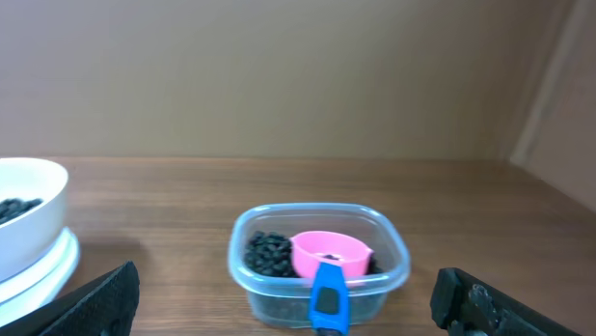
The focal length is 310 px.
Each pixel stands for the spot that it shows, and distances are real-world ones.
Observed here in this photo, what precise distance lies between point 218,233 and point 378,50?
0.419 m

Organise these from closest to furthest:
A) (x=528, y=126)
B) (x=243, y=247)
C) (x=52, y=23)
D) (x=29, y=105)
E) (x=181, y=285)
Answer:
(x=243, y=247) → (x=181, y=285) → (x=52, y=23) → (x=29, y=105) → (x=528, y=126)

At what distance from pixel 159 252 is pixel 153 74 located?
0.333 m

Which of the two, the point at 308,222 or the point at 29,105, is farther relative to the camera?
the point at 29,105

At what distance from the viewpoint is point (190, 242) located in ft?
1.271

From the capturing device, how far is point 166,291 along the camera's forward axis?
0.317 metres

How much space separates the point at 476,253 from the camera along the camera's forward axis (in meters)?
0.401

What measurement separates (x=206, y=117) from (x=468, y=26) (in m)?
0.504

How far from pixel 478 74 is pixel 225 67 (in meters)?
0.478

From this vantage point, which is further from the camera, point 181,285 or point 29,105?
point 29,105

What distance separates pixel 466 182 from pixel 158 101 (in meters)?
0.587

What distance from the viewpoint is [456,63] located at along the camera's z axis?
0.588 m

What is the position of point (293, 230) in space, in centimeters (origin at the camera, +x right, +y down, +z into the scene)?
(-0.5, 6.9, 34.6)

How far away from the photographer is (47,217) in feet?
0.908

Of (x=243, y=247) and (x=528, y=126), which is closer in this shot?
(x=243, y=247)

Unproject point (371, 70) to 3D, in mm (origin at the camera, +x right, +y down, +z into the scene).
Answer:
(136, -181, 579)

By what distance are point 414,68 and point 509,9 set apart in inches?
7.33

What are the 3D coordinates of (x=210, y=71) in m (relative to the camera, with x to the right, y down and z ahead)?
(-0.156, -0.172, 0.555)

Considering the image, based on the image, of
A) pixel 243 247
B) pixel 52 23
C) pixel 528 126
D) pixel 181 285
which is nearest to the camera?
pixel 243 247

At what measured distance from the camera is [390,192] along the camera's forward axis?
53.1cm

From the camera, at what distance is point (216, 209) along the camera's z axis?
457mm

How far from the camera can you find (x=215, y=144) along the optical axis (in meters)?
0.614

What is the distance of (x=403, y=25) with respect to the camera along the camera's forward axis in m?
0.551
